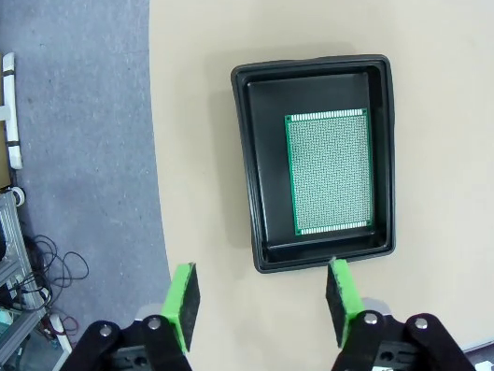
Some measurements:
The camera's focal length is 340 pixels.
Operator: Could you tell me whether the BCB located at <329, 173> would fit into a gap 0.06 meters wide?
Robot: no
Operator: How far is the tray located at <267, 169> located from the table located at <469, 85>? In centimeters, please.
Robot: about 23.5 centimeters
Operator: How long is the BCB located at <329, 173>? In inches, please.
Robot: about 4.7 inches
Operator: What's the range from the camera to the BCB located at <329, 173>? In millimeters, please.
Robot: about 319 millimeters
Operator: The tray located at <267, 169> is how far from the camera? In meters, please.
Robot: about 0.316 meters
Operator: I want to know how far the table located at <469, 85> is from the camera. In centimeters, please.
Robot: about 30.5 centimeters
